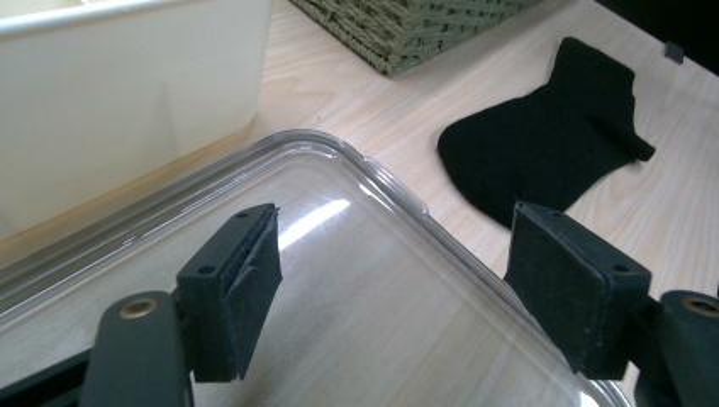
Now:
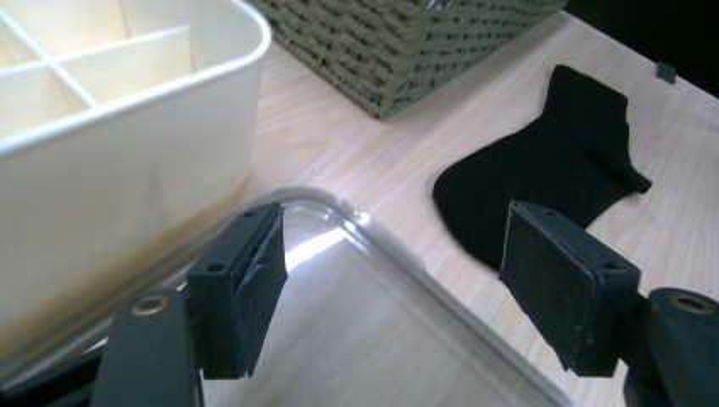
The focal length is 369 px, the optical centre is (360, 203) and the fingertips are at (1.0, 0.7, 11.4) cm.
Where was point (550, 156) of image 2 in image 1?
[555, 120]
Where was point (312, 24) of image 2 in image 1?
out of view
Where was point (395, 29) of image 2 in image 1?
out of view
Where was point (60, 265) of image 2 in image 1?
[65, 177]
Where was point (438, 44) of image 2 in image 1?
[447, 1]
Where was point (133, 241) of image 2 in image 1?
[139, 165]
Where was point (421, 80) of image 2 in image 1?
[429, 38]
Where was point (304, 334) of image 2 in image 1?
[307, 265]
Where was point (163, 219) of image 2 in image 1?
[171, 145]
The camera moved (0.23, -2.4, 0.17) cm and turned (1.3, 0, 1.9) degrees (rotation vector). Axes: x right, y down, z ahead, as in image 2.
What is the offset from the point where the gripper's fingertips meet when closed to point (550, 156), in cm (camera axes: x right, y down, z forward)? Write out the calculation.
In image 1: (555, 120)
Lens distortion: small
Without the rotation = (555, 120) rotated by (-1.3, 0, -1.9) degrees = (551, 122)
Parallax in y = 122 - 156 = -34 px
Pixels from centre = 122 - 203 = -81 px
Depth = (focal length × move down - pixels from centre × move ahead) / parallax = (369 × (-2.4) - (-81) × 0.17) / (-34) = (-885.6 - (-13.77)) / (-34) = -871.83 / (-34) = 25.6 cm
Right of the camera = (x - centre x) × depth / focal length = (550 - 360) × 25.6 / 369 = 13.2 cm
Down from the camera = (y - centre y) × depth / focal length = (156 - 203) × 25.6 / 369 = -3.3 cm
From the fingertips = (right, down, depth) - fingertips = (13.2, -3.3, 25.6) - (1.0, 0.7, 11.4) = (12.2, -4.0, 14.2) cm
Between the fingers? no
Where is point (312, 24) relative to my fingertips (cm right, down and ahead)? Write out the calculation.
In image 1: out of view, so can't triangulate
Depth ≈ 23.5 cm
Right of the camera = (x - centre x) × depth / focal length = (312 - 360) × 23.5 / 369 = -3.1 cm
Down from the camera = (y - centre y) × depth / focal length = (24 - 203) × 23.5 / 369 = -11.4 cm
From the fingertips = (right, down, depth) - fingertips = (-3.1, -11.4, 23.5) - (1.0, 0.7, 11.4) = (-4.1, -12.1, 12.1) cm
Between the fingers? no
